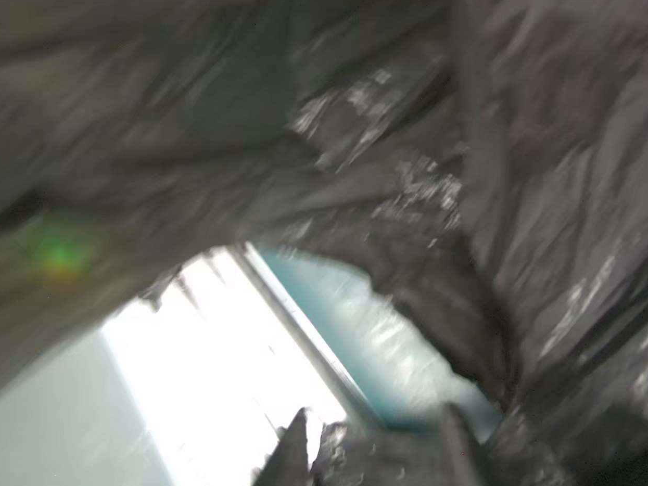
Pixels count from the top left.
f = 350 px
The depth of the surface at column 364, row 376 is 0.215 metres.
The surface at column 231, row 391 has a depth from the camera of 0.255 metres.
Judging by eye, the surface at column 354, row 315 is 0.225 metres from the camera.
Seen from the camera, the surface at column 17, row 422 lies at a depth of 0.362 metres.
Seen from the camera, the surface at column 151, row 420 lies at a depth of 0.285 metres.
The surface at column 283, row 461 sits 0.082 metres from the camera.
The 3D distance between the surface at column 231, row 391 and the surface at column 67, row 434 comes to 0.175 metres.
From the lens, the surface at column 67, row 434 is about 0.327 metres away.
